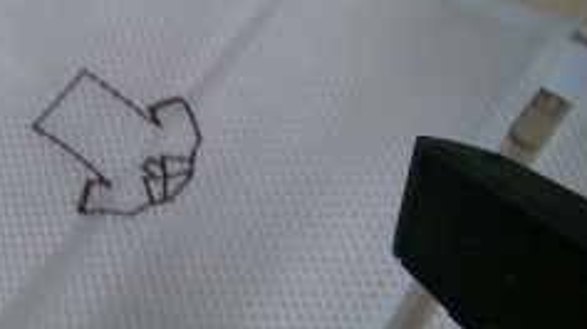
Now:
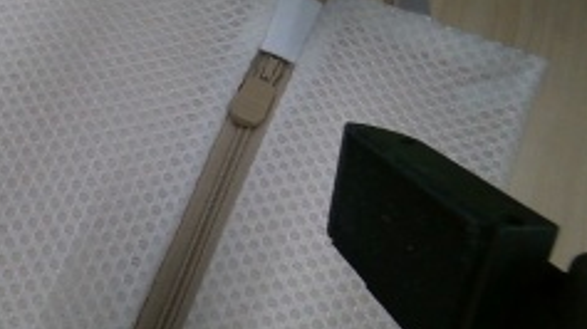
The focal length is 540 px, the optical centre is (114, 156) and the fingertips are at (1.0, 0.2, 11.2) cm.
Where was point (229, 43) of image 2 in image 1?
[515, 78]
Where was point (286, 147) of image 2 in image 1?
[556, 167]
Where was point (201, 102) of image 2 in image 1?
[488, 120]
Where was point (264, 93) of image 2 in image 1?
[542, 123]
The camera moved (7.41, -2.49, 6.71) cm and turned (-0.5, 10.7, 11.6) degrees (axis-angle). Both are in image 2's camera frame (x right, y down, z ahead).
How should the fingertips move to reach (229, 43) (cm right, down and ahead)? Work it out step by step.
Match in image 1: (515, 78)
Lens distortion: small
Without the rotation = (515, 78) rotated by (0.5, -10.7, -11.6) degrees = (356, 20)
Disparity in x = 356 - 229 = 127 px
Pixels from centre = 356 - 114 = 242 px
Depth = (focal length · move right - pixels from centre · move ahead) / disparity = (540 · 7.41 - 242 · 6.71) / 127 = (4001.4 - 1623.82) / 127 = 2377.58 / 127 = 18.7 cm
Right of the camera = (x - centre x) · depth / focal length = (229 - 114) · 18.7 / 540 = 4.0 cm
Down from the camera = (y - centre y) · depth / focal length = (43 - 156) · 18.7 / 540 = -3.9 cm
Offset = (right, down, depth) - fingertips = (4.0, -3.9, 18.7) - (1.0, 0.2, 11.2) = (3.0, -4.1, 7.5) cm
Between the fingers? no
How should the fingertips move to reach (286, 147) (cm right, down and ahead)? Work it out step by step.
Match in image 1: (556, 167)
Lens distortion: small
Without the rotation = (556, 167) rotated by (0.5, -10.7, -11.6) degrees = (403, 92)
Disparity in x = 403 - 286 = 117 px
Pixels from centre = 403 - 114 = 289 px
Depth = (focal length · move right - pixels from centre · move ahead) / disparity = (540 · 7.41 - 289 · 6.71) / 117 = (4001.4 - 1939.19) / 117 = 2062.21 / 117 = 17.6 cm
Right of the camera = (x - centre x) · depth / focal length = (286 - 114) · 17.6 / 540 = 5.6 cm
Down from the camera = (y - centre y) · depth / focal length = (147 - 156) · 17.6 / 540 = -0.3 cm
Offset = (right, down, depth) - fingertips = (5.6, -0.3, 17.6) - (1.0, 0.2, 11.2) = (4.6, -0.5, 6.4) cm
Between the fingers? no
